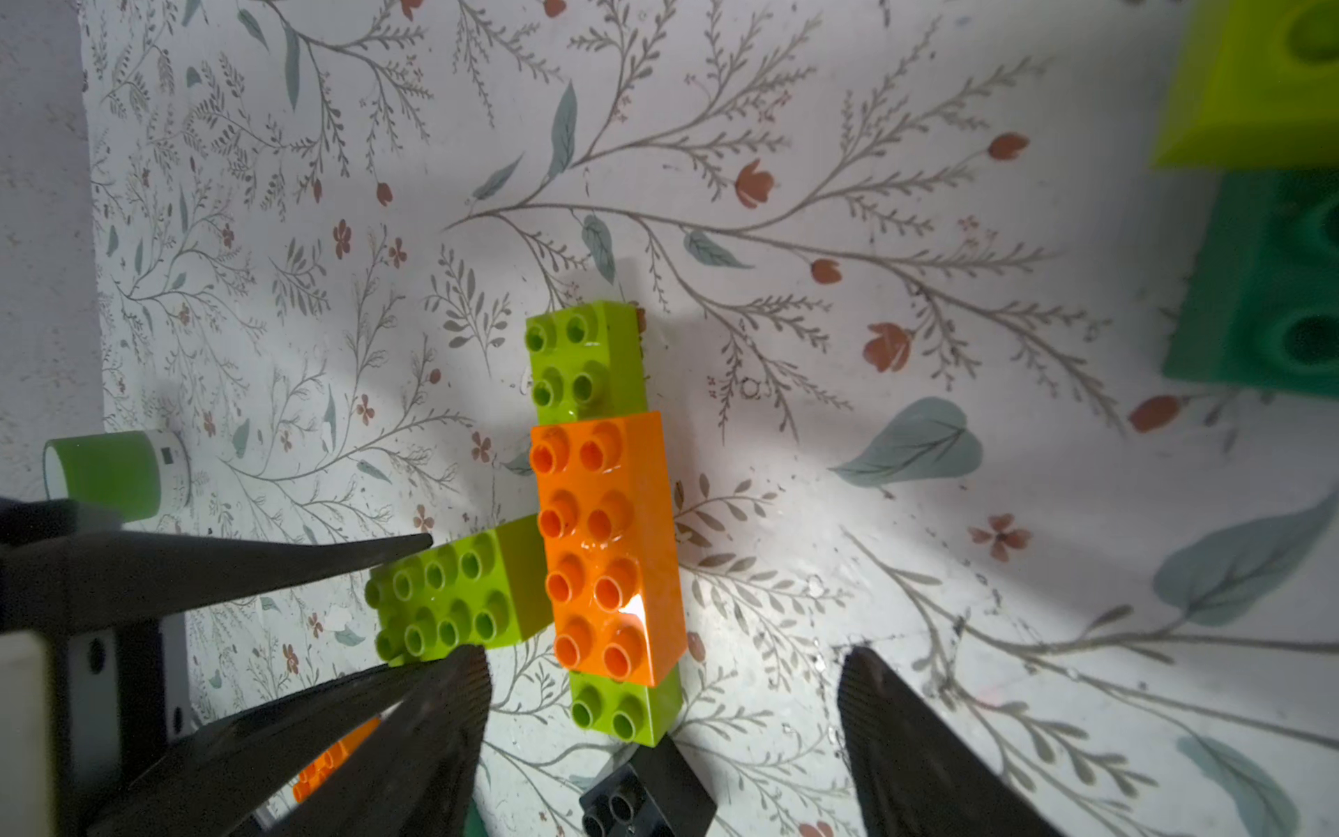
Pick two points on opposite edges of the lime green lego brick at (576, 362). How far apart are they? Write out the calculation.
Actual size ≈ 3.5 cm
Edge pixels: (532, 368), (641, 355)
Apparent size = sqrt((641 - 532)^2 + (368 - 355)^2) = 110 px
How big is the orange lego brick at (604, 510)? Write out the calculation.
Actual size ≈ 6.2 cm
Edge pixels: (594, 419), (625, 681)
Apparent size = sqrt((625 - 594)^2 + (681 - 419)^2) = 264 px
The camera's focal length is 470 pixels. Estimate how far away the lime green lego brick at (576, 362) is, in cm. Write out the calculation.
Depth = focal length * actual size / apparent size = 470 * 3.5 / 110 = 15.0 cm
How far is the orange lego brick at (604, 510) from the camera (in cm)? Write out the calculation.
Depth = focal length * actual size / apparent size = 470 * 6.2 / 264 = 11.0 cm
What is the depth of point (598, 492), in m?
0.119
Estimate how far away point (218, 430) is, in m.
0.324
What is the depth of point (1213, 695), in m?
0.097
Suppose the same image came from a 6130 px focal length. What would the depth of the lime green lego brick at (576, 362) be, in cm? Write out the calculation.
Depth = focal length * actual size / apparent size = 6130 * 3.5 / 110 = 195.0 cm
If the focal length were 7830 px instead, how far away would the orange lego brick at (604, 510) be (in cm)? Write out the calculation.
Depth = focal length * actual size / apparent size = 7830 * 6.2 / 264 = 183.9 cm
